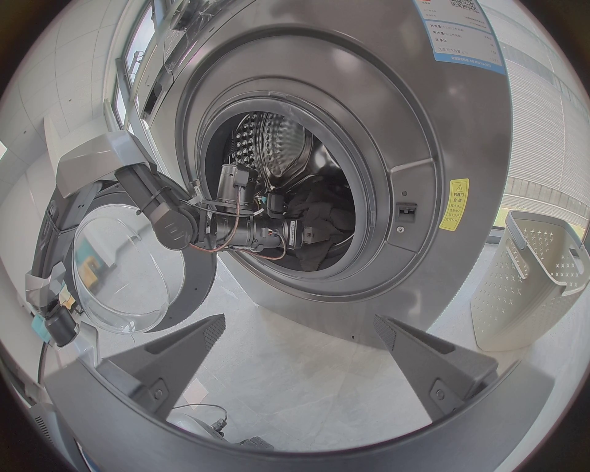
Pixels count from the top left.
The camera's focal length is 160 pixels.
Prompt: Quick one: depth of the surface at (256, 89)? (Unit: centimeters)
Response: 13.2 centimeters

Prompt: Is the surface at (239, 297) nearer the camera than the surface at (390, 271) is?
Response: No

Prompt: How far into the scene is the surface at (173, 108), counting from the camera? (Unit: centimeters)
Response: 18.4 centimeters

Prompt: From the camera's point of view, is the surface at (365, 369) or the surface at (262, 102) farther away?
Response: The surface at (365, 369)

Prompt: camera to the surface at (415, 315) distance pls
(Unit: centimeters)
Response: 21.7 centimeters

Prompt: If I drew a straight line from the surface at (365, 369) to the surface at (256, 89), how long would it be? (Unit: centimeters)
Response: 63.4 centimeters

